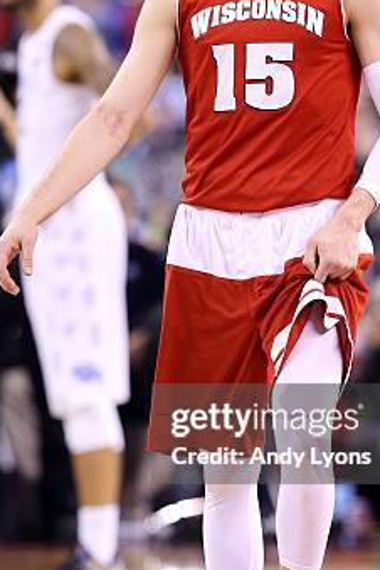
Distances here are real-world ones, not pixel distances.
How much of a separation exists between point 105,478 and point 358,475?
3.66m

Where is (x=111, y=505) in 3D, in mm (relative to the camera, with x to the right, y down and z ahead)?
(-296, 834, 15961)

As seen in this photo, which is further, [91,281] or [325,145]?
[91,281]

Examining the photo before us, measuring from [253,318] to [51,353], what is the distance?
281 inches

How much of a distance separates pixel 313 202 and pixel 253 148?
0.18m

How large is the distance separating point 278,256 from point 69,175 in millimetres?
519

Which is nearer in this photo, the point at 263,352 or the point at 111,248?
the point at 263,352

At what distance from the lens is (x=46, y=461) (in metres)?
21.5

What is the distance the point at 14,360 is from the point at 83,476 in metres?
5.78

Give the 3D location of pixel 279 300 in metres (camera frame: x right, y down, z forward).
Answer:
(0.19, 0.03, 8.83)

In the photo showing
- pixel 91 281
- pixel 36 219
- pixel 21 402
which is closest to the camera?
pixel 36 219

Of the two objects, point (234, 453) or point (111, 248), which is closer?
point (234, 453)

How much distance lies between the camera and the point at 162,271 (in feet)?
68.9

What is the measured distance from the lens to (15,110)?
18.0 meters

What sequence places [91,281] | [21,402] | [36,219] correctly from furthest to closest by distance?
[21,402] > [91,281] > [36,219]

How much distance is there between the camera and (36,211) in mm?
8940

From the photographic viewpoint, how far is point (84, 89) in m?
15.8

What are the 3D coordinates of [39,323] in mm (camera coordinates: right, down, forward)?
(-575, 148, 16101)

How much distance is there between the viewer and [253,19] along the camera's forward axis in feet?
29.5

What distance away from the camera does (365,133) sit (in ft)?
75.7

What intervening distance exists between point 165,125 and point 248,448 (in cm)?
1636

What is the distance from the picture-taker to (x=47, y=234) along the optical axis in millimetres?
15958

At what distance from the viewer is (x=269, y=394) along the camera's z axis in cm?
892
